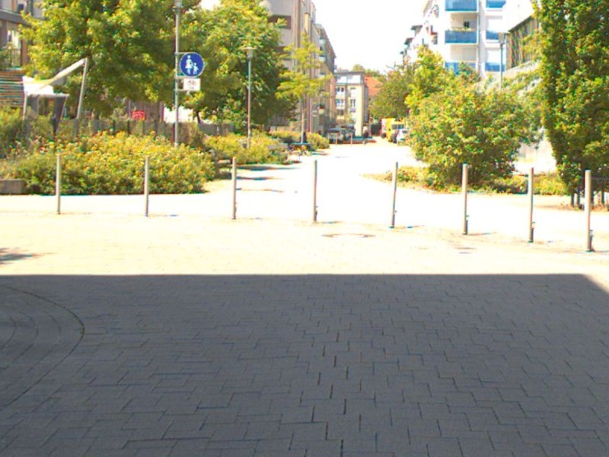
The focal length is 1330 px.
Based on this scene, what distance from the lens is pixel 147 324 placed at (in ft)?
35.6

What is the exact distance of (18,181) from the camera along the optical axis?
28.9 metres

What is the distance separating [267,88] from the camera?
7604cm

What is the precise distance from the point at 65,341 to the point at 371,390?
3.21 metres

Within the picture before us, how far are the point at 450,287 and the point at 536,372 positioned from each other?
462cm

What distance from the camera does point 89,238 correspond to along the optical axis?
18.9 meters

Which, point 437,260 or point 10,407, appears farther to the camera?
point 437,260

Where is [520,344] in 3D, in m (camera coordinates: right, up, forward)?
(1.52, -0.78, 9.30)

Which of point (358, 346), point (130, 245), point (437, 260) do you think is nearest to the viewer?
point (358, 346)

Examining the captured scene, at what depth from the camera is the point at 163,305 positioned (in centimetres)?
1198

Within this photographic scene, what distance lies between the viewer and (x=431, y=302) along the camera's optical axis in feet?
38.0

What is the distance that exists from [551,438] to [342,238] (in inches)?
478

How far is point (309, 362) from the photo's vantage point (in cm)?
867

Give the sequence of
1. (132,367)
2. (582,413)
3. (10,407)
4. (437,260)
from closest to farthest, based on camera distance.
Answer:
(582,413) < (10,407) < (132,367) < (437,260)

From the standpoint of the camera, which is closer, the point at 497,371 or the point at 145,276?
the point at 497,371

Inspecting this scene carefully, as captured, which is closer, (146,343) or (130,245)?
(146,343)

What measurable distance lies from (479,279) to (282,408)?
660 cm

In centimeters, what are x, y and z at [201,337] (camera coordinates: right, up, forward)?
(-73, -74, 979)

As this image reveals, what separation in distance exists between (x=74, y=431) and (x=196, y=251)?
9984 millimetres

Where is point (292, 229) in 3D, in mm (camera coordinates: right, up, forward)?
(-165, -19, 20241)

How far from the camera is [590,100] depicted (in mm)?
25894

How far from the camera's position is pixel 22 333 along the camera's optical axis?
10.5m

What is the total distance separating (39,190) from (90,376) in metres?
21.8
